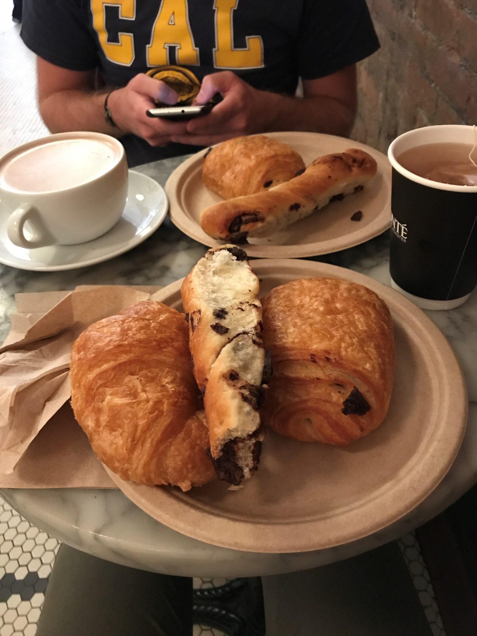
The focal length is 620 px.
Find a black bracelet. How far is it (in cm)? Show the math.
Pixel: (108, 112)
Edges: (109, 91), (112, 127)
Size in the image = √((112 − 109)² + (127 − 91)²) = 36 px
Real size ≈ 4.9 cm
Distance = focal length × real size ÷ size in the image = 620 × 4.9 ÷ 36 = 84.4 cm
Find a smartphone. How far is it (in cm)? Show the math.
Pixel: (180, 112)
Edges: (146, 114), (211, 109)
Size in the image = √((211 − 146)² + (114 − 109)²) = 65 px
Real size ≈ 7.4 cm
Distance = focal length × real size ÷ size in the image = 620 × 7.4 ÷ 65 = 70.6 cm
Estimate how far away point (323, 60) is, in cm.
84.6
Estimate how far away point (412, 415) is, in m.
0.41
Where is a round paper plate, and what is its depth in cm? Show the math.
Pixel: (323, 471)
Edges: (203, 540), (455, 362)
Size in the image = √((455 − 203)² + (540 − 362)²) = 309 px
Real size ≈ 19.4 cm
Distance = focal length × real size ÷ size in the image = 620 × 19.4 ÷ 309 = 38.9 cm
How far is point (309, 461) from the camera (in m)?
0.40
